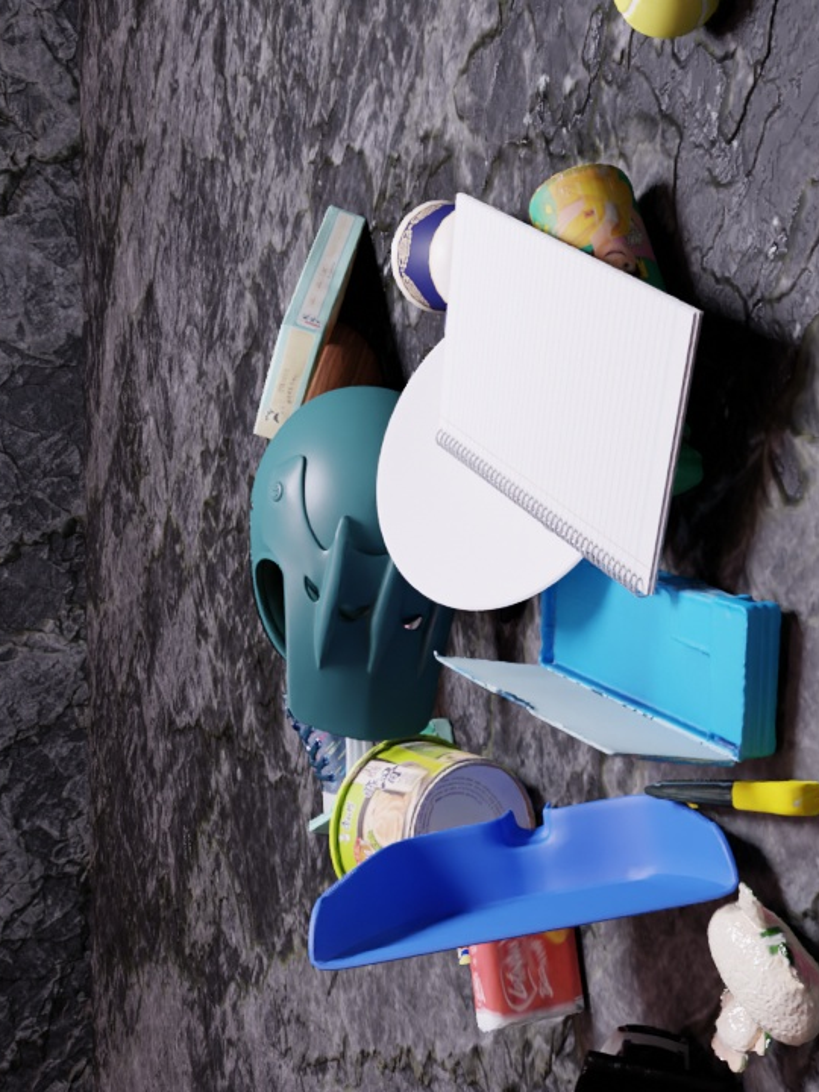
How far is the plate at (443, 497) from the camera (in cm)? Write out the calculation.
Opposite edges: (415, 368), (554, 583)
Actual size ≈ 17.9 cm
Size in the image = √((554 − 415)² + (583 − 368)²) = 256 px
Focal length ≈ 1390 px
Distance from the camera = focal length × actual size ÷ size in the image = 1390 × 17.9 ÷ 256 = 97.2 cm
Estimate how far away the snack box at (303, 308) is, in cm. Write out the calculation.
Opposite edges: (348, 211), (262, 438)
Actual size ≈ 23.2 cm
Size in the image = √((348 − 262)² + (438 − 211)²) = 243 px
Distance from the camera = focal length × actual size ÷ size in the image = 1390 × 23.2 ÷ 243 = 132.7 cm
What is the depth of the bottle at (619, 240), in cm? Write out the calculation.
Opposite edges: (544, 180), (701, 480)
Actual size ≈ 20.9 cm
Size in the image = √((701 − 544)² + (480 − 180)²) = 339 px
Distance from the camera = focal length × actual size ÷ size in the image = 1390 × 20.9 ÷ 339 = 85.7 cm
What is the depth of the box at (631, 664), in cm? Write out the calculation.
Opposite edges: (439, 657), (778, 703)
Actual size ≈ 21.0 cm
Size in the image = √((778 − 439)² + (703 − 657)²) = 342 px
Distance from the camera = focal length × actual size ÷ size in the image = 1390 × 21.0 ÷ 342 = 85.4 cm
